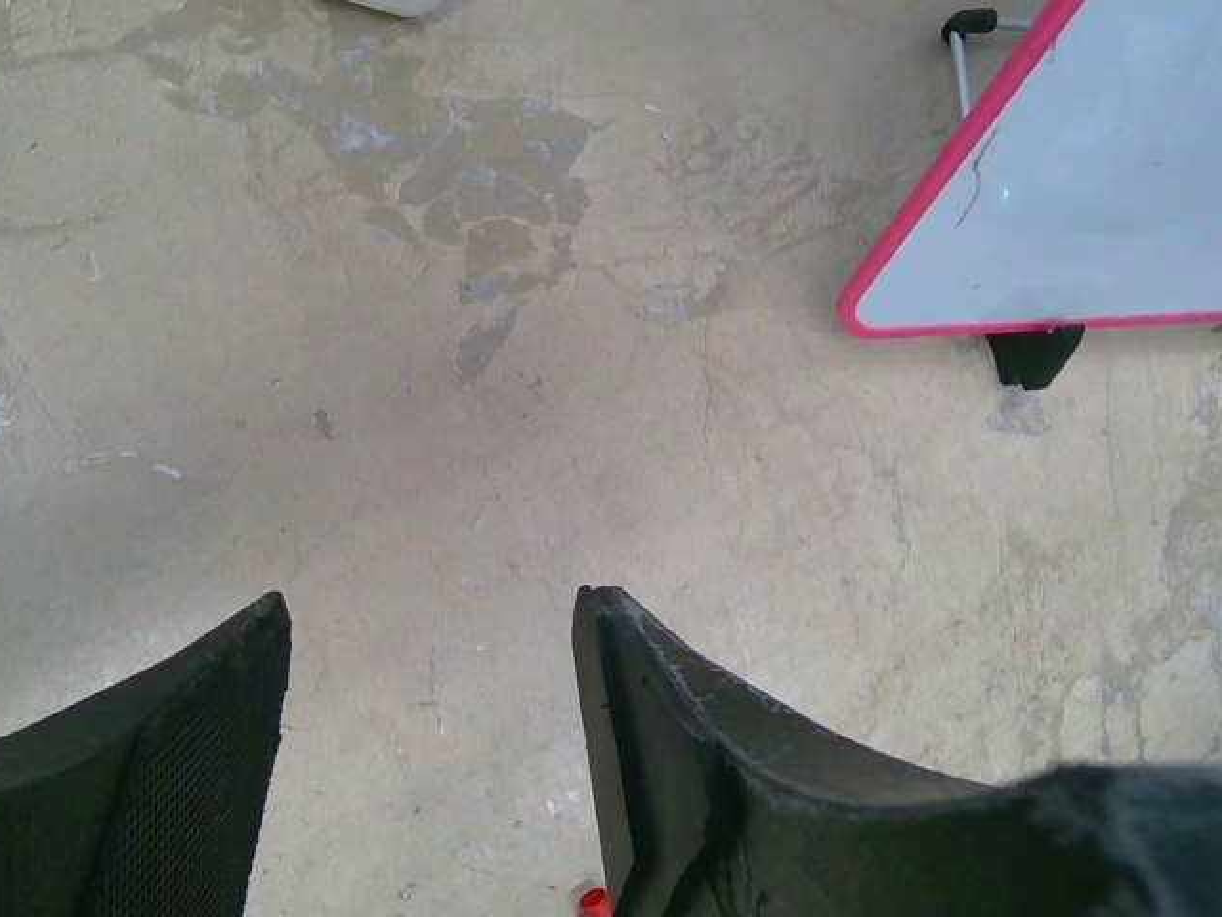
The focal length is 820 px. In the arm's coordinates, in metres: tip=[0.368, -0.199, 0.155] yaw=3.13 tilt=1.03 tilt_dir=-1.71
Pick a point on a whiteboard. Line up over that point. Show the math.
Whiteboard: pixel (1093, 214)
Spot straight below the gripper: (376, 602)
Gap right in the picture ≈ 0.238 m
Gap up in the picture ≈ 0.134 m
Picture right, in the arm's axes = (cos(yaw), sin(yaw)) = (cos(3.13), sin(3.13)) = (-1.000, 0.012)
Picture up, in the arm's axes = (-sin(yaw), cos(yaw)) = (-0.012, -1.000)
Move = gap right · picture right + gap up · picture up = 0.238 · (-1.000, 0.012) + 0.134 · (-0.012, -1.000) = (-0.240, -0.131) m
New position = tip + move = (0.368, -0.199) + (-0.240, -0.131) = (0.128, -0.330) m
Length of the move = √((-0.240)² + (-0.131)²) = 0.273 m
Lined up already (within 0.02 m)? 0.273 ≥ 0.02, so no
